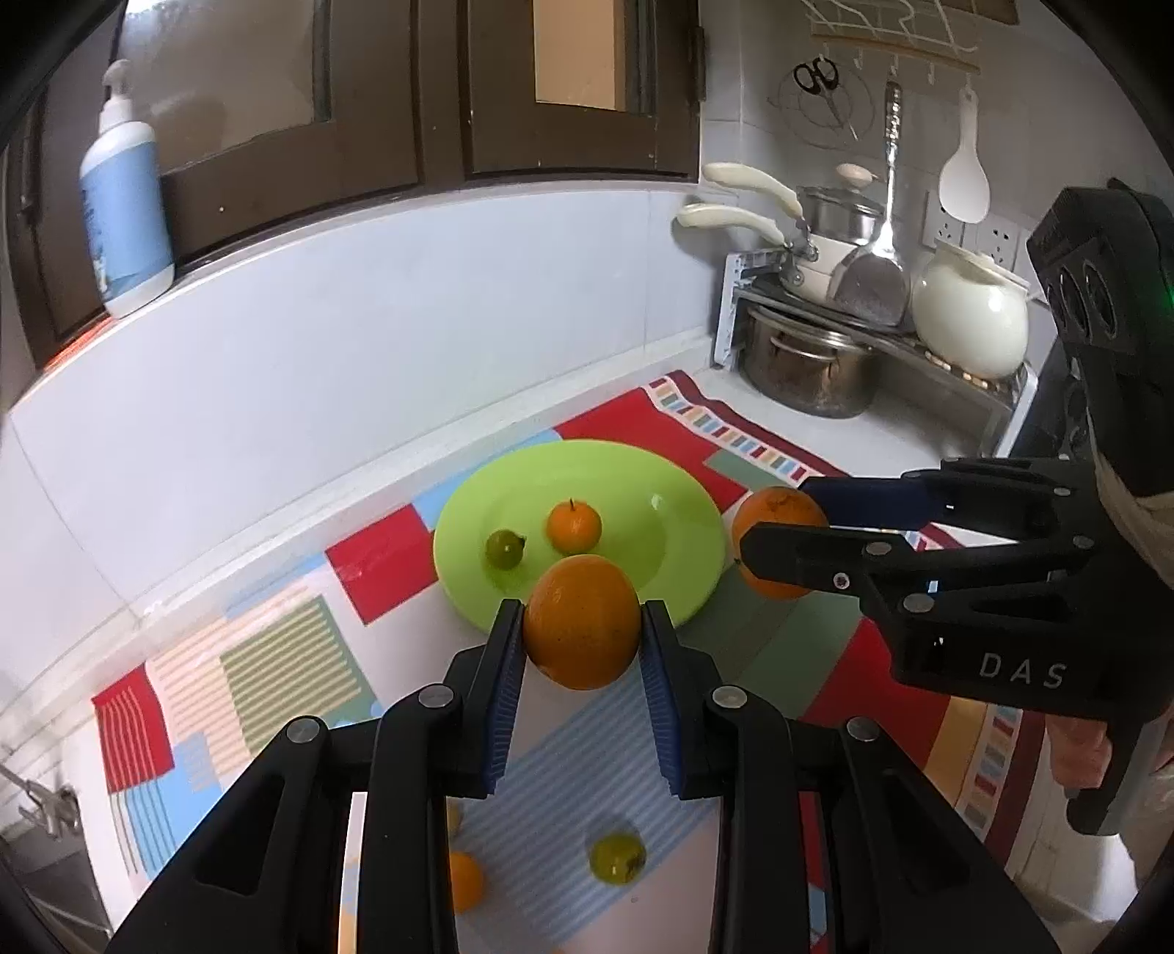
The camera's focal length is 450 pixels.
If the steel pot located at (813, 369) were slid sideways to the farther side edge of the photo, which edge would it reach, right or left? left
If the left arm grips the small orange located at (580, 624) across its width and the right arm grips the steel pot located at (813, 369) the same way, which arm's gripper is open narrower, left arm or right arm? left arm
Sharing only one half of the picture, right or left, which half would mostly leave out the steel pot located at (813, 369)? left
